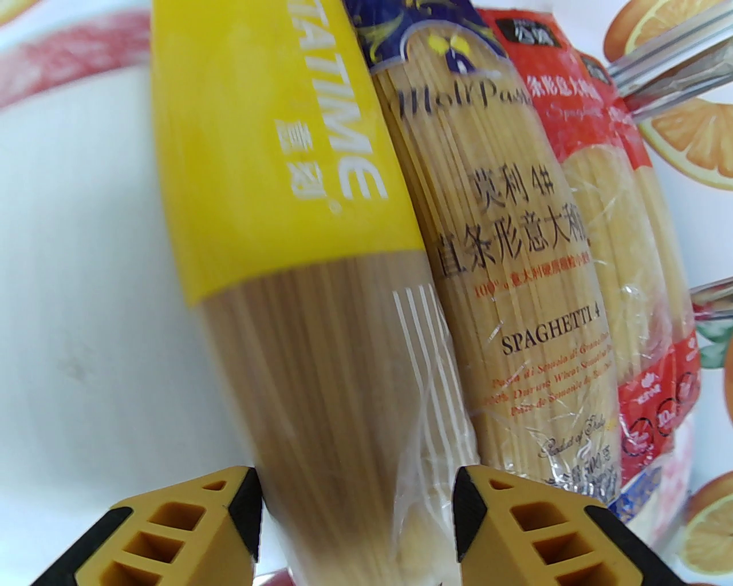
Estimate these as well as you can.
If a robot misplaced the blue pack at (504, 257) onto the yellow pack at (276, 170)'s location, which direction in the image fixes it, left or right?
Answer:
right
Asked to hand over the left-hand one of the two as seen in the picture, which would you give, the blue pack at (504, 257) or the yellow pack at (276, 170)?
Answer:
the yellow pack
